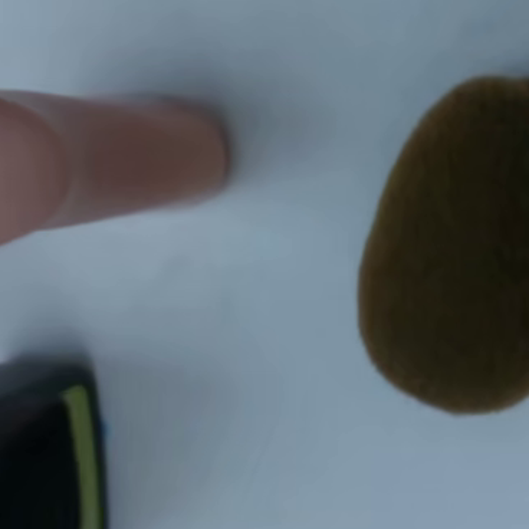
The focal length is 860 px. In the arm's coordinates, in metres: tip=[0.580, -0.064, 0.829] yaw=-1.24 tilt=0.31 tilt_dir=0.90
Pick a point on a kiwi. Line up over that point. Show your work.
Kiwi: pixel (495, 245)
Where the gripper would land: (455, 317)
Gap right in the image: about 0.007 m
Gap up in the image: about 0.015 m
Image right, in the arm's axes = (cos(yaw), sin(yaw)) = (cos(-1.24), sin(-1.24)) = (0.325, -0.946)
Image up, in the arm's axes = (-sin(yaw), cos(yaw)) = (0.946, 0.325)
Move = gap right * image right + gap up * image up = 0.007 * (0.325, -0.946) + 0.015 * (0.946, 0.325) = (0.016, -0.002) m
New position = tip + move = (0.580, -0.064) + (0.016, -0.002) = (0.596, -0.066) m
Length of the move = sqrt(0.016^2 + (-0.002)^2) = 0.016 m
Already lined up (within 0.02 m)? 0.016 < 0.02, so yes
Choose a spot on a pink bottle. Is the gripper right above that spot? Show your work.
Pink bottle: pixel (49, 166)
Where the gripper would land: (455, 317)
Gap right in the image: about -0.067 m
Gap up in the image: about 0.036 m
Image right, in the arm's axes = (cos(yaw), sin(yaw)) = (cos(-1.24), sin(-1.24)) = (0.325, -0.946)
Image up, in the arm's axes = (-sin(yaw), cos(yaw)) = (0.946, 0.325)
Move = gap right * image right + gap up * image up = -0.067 * (0.325, -0.946) + 0.036 * (0.946, 0.325) = (0.012, 0.075) m
New position = tip + move = (0.580, -0.064) + (0.012, 0.075) = (0.592, 0.011) m
Length of the move = sqrt(0.012^2 + 0.075^2) = 0.076 m
Lined up (within 0.02 m)? 0.076 >= 0.02, so no
